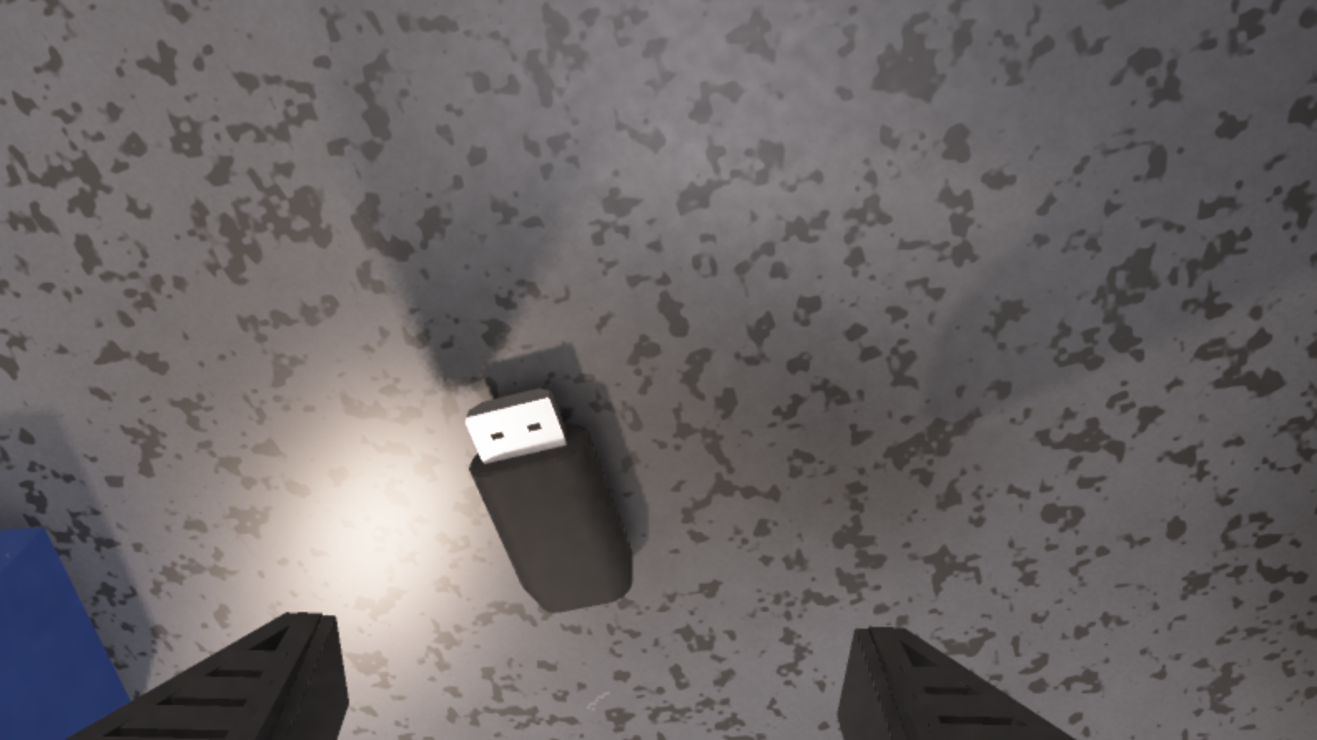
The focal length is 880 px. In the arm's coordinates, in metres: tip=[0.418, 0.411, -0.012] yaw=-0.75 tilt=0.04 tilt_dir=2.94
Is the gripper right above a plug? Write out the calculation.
Plug: at (549, 503)
Spot straight below the gripper: (604, 544)
Error right in the image ≈ -0.009 m
Error up in the image ≈ 0.010 m
Image right, in the arm's axes = (cos(yaw), sin(yaw)) = (cos(-0.75), sin(-0.75)) = (0.732, -0.682)
Image up, in the arm's axes = (-sin(yaw), cos(yaw)) = (0.682, 0.732)
Move = error right * image right + error up * image up = -0.009 * (0.732, -0.682) + 0.010 * (0.682, 0.732) = (0.000, 0.013) m
New position = tip + move = (0.418, 0.411) + (0.000, 0.013) = (0.418, 0.424) m
Distance to move = sqrt(0.000^2 + 0.013^2) = 0.013 m
Lined up (within 0.02 m)? 0.013 < 0.02, so yes
